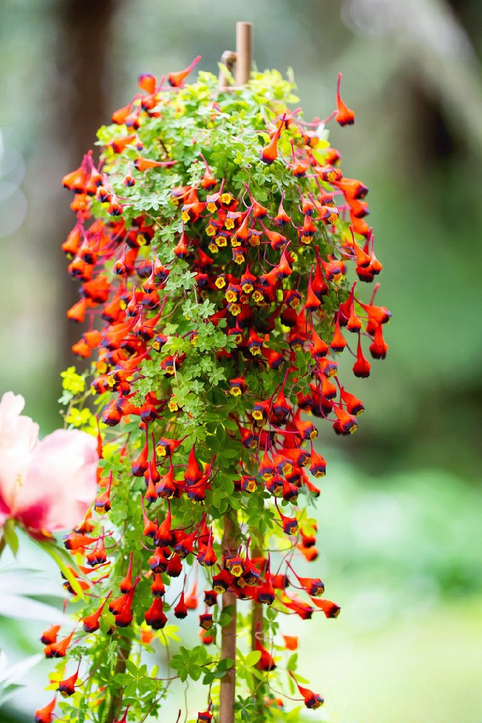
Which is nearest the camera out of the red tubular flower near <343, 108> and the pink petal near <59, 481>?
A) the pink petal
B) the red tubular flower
A)
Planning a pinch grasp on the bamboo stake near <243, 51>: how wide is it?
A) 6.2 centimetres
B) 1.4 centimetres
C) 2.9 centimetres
B)
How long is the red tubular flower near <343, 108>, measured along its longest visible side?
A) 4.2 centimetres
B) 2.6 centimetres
A)
